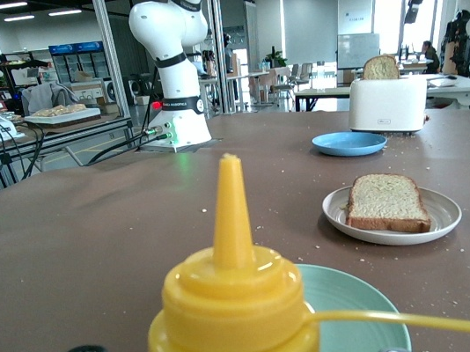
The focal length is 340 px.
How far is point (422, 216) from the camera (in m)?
0.48
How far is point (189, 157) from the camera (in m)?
0.95
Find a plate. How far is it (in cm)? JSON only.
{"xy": [444, 211], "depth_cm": 50.5}
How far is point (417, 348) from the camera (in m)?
0.29
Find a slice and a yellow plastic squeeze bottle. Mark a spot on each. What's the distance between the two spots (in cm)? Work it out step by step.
Slice: pixel (385, 201), depth ~ 51.6 cm
Yellow plastic squeeze bottle: pixel (234, 342), depth ~ 8.2 cm
Difference across the image ~ 18.6 cm
Depth difference = 51.6 - 8.2 = 43.4 cm
Straight-line distance = sqrt(difference across the image**2 + depth difference**2) = sqrt(18.6**2 + 43.4**2) = 47.2 cm
